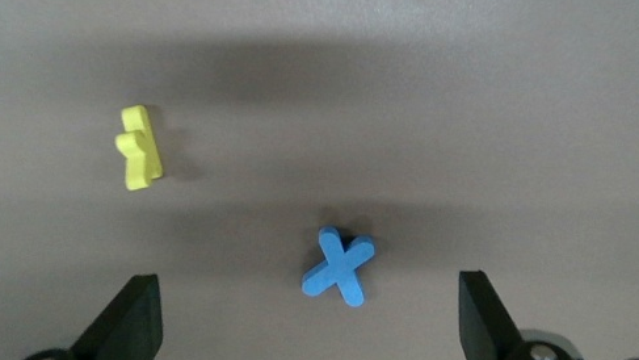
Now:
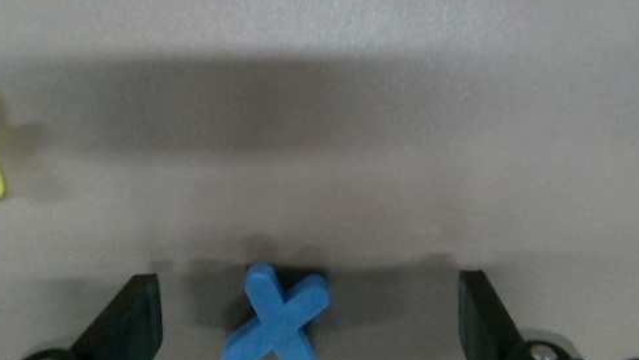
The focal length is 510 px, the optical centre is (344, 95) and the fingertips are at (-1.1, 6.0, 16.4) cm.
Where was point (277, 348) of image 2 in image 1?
[339, 282]
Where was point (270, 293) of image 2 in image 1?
[336, 246]
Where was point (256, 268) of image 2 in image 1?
[326, 229]
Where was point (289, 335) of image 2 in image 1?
[347, 273]
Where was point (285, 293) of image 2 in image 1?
[346, 245]
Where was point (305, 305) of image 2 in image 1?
[358, 254]
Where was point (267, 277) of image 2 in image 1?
[333, 235]
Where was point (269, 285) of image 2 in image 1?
[335, 241]
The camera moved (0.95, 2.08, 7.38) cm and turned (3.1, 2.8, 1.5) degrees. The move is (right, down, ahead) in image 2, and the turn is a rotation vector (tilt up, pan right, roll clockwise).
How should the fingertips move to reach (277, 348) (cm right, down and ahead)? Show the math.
Match in image 1: (339, 282)
Lens distortion: small
Corrected for the turn = (339, 282) rotated by (-3.1, -2.8, -1.5) degrees = (319, 315)
Disparity in x = 319 − 277 = 42 px
Pixels from centre = 319 − 344 = -25 px
Depth = (focal length × move right − pixels from centre × move ahead) / disparity = (510 × 0.95 − (-25) × 7.38) / 42 = (484.5 − (-184.5)) / 42 = 669 / 42 = 15.9 cm
Right of the camera = (x − centre x) × depth / focal length = (277 − 344) × 15.9 / 510 = -2.1 cm
Down from the camera = (y − centre y) × depth / focal length = (348 − 95) × 15.9 / 510 = 7.9 cm
From the fingertips = (right, down, depth) − fingertips = (-2.1, 7.9, 15.9) − (-1.1, 6.0, 16.4) = (-1.0, 1.9, -0.5) cm
Between the fingers? no
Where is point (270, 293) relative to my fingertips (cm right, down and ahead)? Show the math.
Match in image 1: (336, 246)
Lens distortion: small
Corrected for the turn = (336, 246) rotated by (-3.1, -2.8, -1.5) degrees = (315, 277)
Disparity in x = 315 − 270 = 45 px
Pixels from centre = 315 − 344 = -29 px
Depth = (focal length × move right − pixels from centre × move ahead) / disparity = (510 × 0.95 − (-29) × 7.38) / 45 = (484.5 − (-214.02)) / 45 = 698.52 / 45 = 15.5 cm
Right of the camera = (x − centre x) × depth / focal length = (270 − 344) × 15.5 / 510 = -2.2 cm
Down from the camera = (y − centre y) × depth / focal length = (293 − 95) × 15.5 / 510 = 6.0 cm
From the fingertips = (right, down, depth) − fingertips = (-2.2, 6.0, 15.5) − (-1.1, 6.0, 16.4) = (-1.1, 0.0, -0.9) cm
Between the fingers? yes
